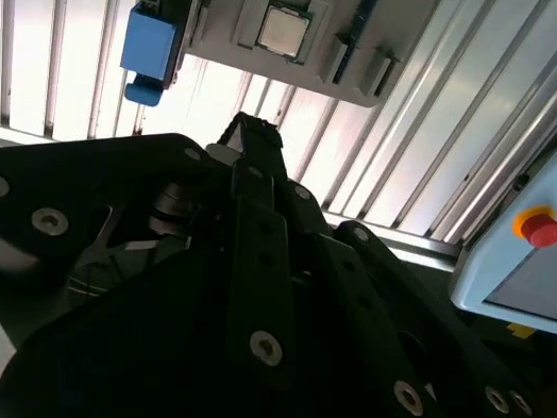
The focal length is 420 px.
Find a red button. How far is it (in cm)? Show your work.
Location: (540, 230)
Edges: (530, 218), (555, 243)
Apparent size = √((555 - 530)² + (243 - 218)²) = 35 px
Physical size ≈ 3.0 cm
Distance from the camera = focal length × physical size / apparent size = 420 × 3.0 / 35 = 36.0 cm
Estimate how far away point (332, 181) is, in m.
0.416
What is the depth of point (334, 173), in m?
0.411
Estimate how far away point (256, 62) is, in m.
0.344
